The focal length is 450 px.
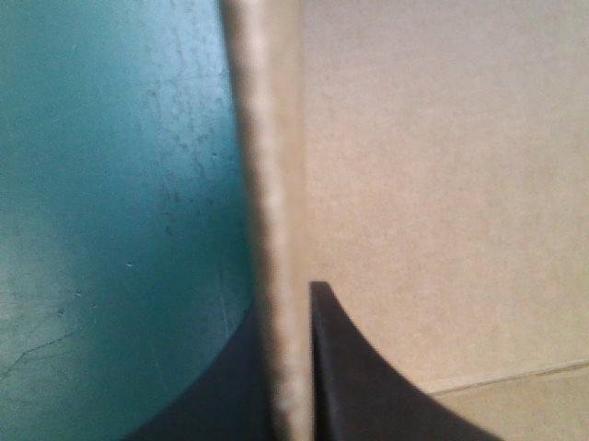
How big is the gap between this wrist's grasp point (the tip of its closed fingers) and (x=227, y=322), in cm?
15.7

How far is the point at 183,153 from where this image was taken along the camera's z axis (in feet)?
0.863

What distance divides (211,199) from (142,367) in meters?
0.102

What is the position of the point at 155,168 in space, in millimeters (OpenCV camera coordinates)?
(-77, -17, 260)

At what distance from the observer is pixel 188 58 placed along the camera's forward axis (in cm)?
26.4

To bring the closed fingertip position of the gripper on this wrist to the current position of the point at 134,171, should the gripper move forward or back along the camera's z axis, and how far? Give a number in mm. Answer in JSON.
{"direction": "forward", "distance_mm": 138}

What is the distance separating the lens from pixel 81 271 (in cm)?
25.3

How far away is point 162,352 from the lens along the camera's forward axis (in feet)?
0.854

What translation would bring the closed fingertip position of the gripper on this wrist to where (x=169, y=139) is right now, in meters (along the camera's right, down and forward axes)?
(-0.071, -0.065, 0.142)

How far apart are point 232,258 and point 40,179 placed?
0.371 ft

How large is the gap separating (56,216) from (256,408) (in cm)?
22.3

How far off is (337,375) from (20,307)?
0.233 metres

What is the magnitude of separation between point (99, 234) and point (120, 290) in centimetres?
3.3

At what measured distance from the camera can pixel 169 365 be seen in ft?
0.856

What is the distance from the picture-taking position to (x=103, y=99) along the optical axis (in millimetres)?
256

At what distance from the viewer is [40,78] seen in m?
0.251

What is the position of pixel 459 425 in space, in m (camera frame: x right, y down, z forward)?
(0.022, 0.030, 0.059)

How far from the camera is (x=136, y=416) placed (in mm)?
258

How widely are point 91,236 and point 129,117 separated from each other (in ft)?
0.230

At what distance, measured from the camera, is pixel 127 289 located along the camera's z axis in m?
0.257

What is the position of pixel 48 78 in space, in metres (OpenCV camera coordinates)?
(-0.132, -0.065, 0.251)

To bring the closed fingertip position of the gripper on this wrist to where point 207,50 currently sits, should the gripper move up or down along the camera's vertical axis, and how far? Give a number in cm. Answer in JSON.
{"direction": "up", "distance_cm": 11.7}
